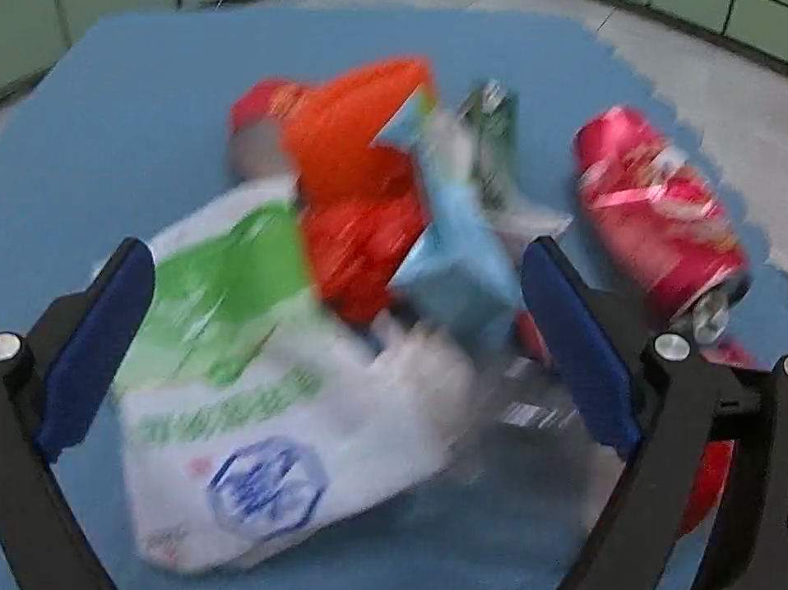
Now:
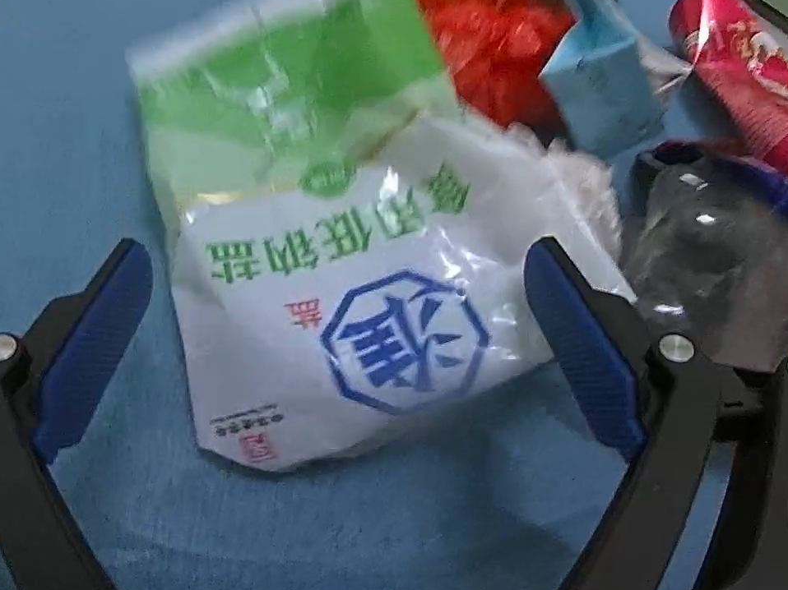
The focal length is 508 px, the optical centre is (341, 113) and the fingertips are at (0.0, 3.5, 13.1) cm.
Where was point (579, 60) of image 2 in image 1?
[421, 269]
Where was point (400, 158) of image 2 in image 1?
[274, 357]
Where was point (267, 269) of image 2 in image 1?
[178, 437]
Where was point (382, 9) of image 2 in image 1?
[267, 233]
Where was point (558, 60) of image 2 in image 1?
[409, 263]
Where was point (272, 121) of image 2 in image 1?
[186, 327]
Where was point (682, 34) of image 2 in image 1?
[581, 167]
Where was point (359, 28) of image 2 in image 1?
[249, 250]
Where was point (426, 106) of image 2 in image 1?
[289, 317]
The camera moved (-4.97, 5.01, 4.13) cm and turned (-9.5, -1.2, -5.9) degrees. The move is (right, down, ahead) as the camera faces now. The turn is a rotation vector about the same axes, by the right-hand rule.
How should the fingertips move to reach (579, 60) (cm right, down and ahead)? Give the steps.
Match in image 1: (421, 269)
Lens distortion: too large to triangulate
Depth ~ 15.8 cm
Right of the camera ~ 8.1 cm
Down from the camera ~ -1.8 cm
Offset = (right, down, depth) - fingertips = (8.1, -1.8, 15.8) - (0.0, 3.5, 13.1) = (8.1, -5.3, 2.7) cm
Would closing now pinch that exact spot? no
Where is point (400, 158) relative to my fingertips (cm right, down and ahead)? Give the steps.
Match in image 1: (274, 357)
Lens distortion: too large to triangulate
Depth ~ 14.5 cm
Right of the camera = (x - centre x) * depth / focal length = (400 - 341) * 14.5 / 508 = 1.7 cm
Down from the camera = (y - centre y) * depth / focal length = (158 - 113) * 14.5 / 508 = 1.3 cm
Offset = (right, down, depth) - fingertips = (1.7, 1.3, 14.5) - (0.0, 3.5, 13.1) = (1.7, -2.2, 1.4) cm
Would closing now pinch that exact spot? no
